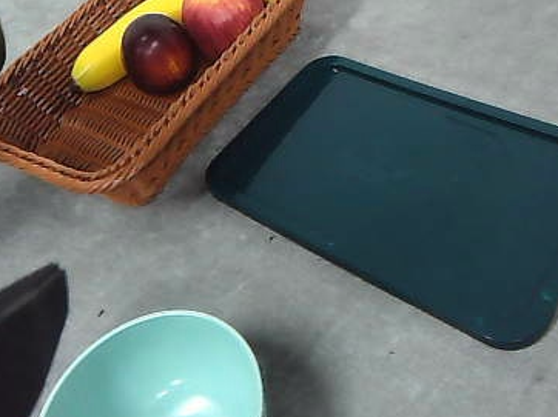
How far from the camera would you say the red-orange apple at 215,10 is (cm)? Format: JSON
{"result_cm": 57.9}
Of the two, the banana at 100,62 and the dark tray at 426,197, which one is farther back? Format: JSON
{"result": "banana"}
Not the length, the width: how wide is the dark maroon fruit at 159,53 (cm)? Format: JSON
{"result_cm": 5.7}
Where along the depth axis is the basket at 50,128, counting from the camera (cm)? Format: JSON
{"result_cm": 60.4}
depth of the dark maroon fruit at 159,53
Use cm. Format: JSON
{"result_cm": 57.0}
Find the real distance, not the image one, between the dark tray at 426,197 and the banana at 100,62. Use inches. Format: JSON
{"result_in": 12.1}
